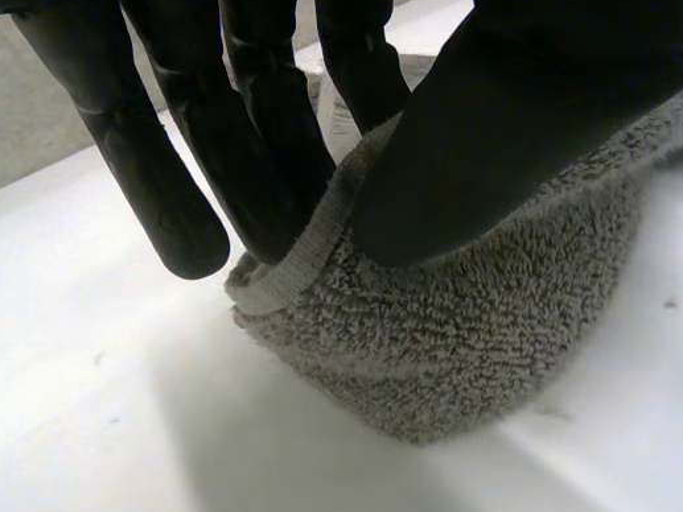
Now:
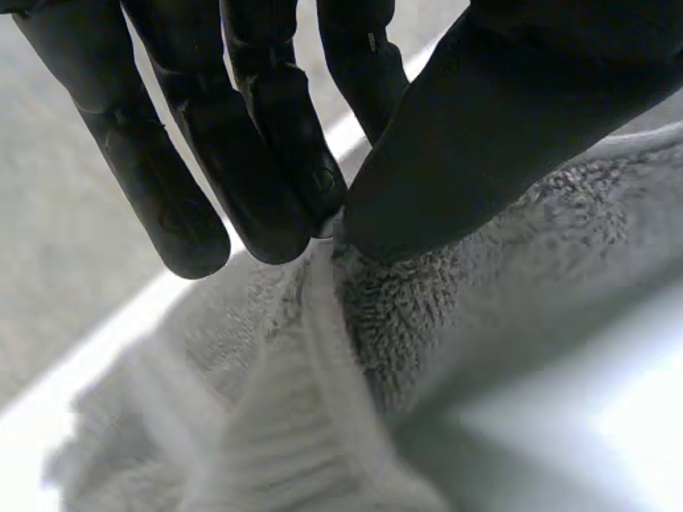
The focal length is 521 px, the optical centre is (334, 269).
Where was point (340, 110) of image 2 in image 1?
hidden
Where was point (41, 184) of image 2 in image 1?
out of view
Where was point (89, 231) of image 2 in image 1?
out of view
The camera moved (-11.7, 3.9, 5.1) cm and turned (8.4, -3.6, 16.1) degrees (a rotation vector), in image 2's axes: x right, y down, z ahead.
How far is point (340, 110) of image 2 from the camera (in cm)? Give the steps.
Same point in image 1: hidden, so can't triangulate
Depth ≈ 74.2 cm
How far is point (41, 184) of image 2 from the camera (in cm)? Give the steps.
Same point in image 1: out of view, so can't triangulate
Depth ≈ 56.4 cm
